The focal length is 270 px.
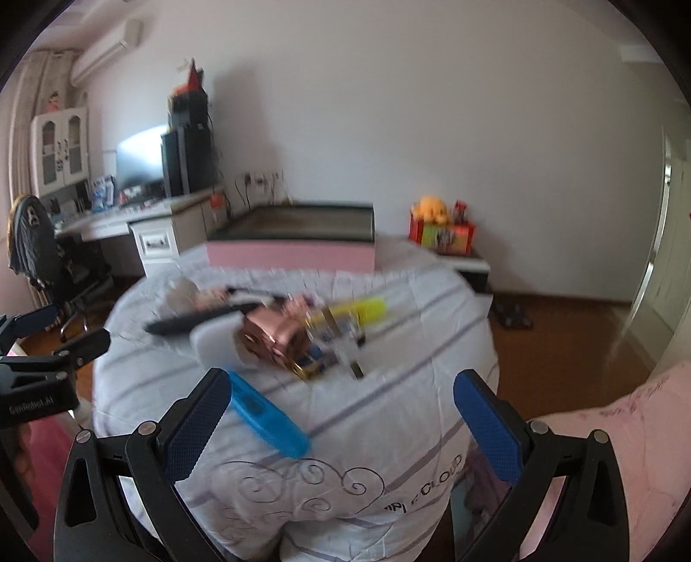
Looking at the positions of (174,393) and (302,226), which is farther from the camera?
(302,226)

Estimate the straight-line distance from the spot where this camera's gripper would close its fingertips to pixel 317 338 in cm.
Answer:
10.7

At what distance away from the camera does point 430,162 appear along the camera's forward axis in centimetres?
128.4

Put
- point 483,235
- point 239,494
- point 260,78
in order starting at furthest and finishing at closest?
1. point 483,235
2. point 260,78
3. point 239,494

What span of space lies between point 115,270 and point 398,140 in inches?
100.43

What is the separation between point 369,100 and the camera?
113.6 cm

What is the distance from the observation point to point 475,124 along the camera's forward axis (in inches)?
44.62

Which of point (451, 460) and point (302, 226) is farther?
point (302, 226)

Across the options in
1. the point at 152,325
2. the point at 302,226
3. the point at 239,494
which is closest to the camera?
the point at 239,494

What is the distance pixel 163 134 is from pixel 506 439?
1.54m

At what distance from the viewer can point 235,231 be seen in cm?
49.8

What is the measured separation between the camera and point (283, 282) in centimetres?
38.1

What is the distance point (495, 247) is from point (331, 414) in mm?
1698

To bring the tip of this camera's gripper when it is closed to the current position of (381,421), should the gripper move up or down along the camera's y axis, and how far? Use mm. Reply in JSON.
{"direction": "down", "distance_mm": 59}

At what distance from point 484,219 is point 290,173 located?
1182 millimetres

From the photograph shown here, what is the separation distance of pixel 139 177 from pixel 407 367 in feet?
6.17

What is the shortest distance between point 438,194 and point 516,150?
617mm

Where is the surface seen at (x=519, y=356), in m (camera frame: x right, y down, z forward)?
(0.992, 0.332, 1.204)

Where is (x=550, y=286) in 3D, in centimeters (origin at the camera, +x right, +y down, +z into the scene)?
(162.2, -7.6, 158.5)

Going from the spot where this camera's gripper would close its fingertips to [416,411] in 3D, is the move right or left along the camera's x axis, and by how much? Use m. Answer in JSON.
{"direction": "right", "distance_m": 0.060}

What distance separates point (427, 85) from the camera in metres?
1.05

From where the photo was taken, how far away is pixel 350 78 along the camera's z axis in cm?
107.3

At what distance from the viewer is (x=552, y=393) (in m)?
0.96

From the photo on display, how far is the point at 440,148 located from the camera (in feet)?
4.05

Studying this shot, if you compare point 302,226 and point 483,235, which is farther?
point 483,235

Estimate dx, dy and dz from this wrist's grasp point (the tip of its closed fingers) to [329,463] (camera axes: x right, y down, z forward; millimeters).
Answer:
(-8, 78, 29)

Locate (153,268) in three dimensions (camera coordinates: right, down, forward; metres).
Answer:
(-0.951, -0.142, 1.111)
